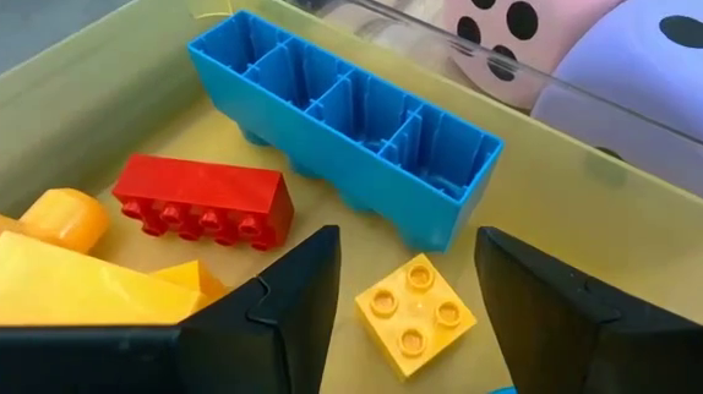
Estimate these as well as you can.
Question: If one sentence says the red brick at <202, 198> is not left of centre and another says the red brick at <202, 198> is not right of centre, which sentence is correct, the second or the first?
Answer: The second

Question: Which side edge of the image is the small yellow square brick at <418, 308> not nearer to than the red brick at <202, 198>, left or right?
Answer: Left

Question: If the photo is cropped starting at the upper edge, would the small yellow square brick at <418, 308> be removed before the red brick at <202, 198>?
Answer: No

